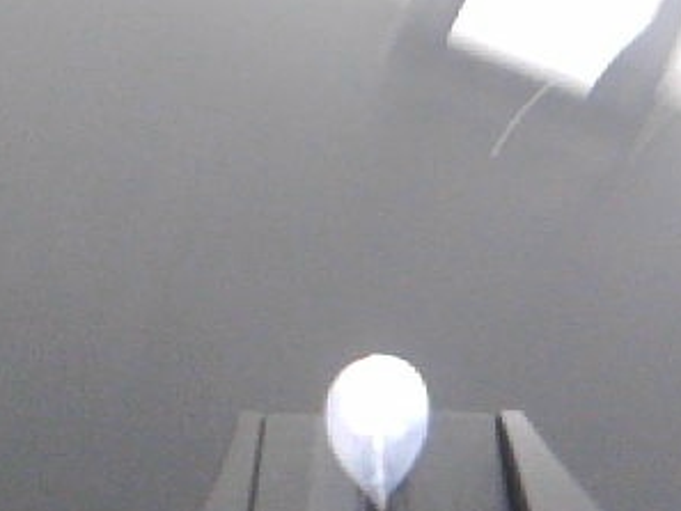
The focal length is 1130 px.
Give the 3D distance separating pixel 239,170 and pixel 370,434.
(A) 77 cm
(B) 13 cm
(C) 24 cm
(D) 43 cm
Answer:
(D) 43 cm
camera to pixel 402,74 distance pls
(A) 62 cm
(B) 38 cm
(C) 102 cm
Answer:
(A) 62 cm
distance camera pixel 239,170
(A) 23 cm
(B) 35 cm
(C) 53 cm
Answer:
(C) 53 cm
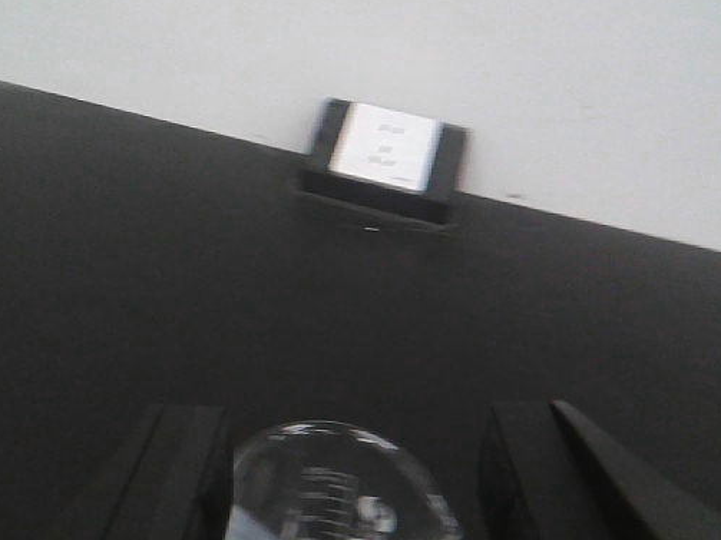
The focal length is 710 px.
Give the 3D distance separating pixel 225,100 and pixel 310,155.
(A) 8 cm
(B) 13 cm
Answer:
(B) 13 cm
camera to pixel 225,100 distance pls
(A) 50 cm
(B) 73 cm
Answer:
(B) 73 cm
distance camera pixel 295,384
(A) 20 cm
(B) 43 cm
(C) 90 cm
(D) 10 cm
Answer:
(B) 43 cm
